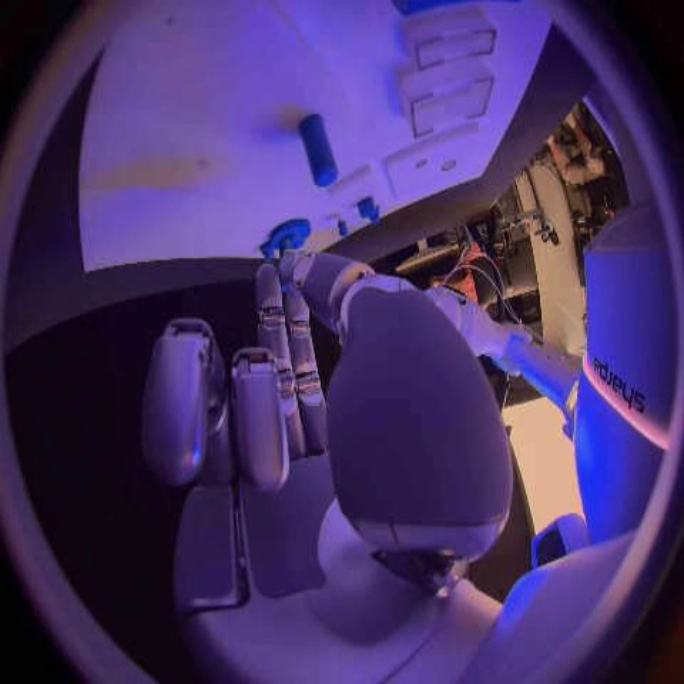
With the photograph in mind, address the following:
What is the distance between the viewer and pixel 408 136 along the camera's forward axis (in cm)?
14.0

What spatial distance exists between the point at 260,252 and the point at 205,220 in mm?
136

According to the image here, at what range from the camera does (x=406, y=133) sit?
13.6 centimetres

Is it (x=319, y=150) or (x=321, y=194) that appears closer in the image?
(x=319, y=150)

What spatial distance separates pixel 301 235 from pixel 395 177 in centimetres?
14.4

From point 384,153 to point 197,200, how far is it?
180 mm

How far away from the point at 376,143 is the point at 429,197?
0.217 metres

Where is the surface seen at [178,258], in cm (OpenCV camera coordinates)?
(-20.0, -8.3, 18.4)

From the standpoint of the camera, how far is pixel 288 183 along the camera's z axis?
0.514 feet

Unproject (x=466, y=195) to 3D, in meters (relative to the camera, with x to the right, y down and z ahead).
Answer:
(0.285, -0.256, 0.322)

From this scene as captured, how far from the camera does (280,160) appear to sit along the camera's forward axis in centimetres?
12.3

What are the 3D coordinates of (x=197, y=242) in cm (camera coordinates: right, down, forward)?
(-16.3, -9.1, 17.7)

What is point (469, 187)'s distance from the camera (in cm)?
28.0

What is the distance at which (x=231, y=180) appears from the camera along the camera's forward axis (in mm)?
119

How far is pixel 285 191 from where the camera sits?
6.62 inches

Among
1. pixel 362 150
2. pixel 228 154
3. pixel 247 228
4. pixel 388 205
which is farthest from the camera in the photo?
pixel 388 205

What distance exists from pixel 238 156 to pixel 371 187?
0.553ft

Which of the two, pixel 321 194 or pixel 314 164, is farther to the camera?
pixel 321 194

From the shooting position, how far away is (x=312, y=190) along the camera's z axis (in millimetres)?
184

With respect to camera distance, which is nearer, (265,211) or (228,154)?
(228,154)

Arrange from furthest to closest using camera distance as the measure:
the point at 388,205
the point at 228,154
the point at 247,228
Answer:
the point at 388,205, the point at 247,228, the point at 228,154

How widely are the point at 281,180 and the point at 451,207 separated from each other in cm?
43.0

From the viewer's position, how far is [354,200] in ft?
0.762
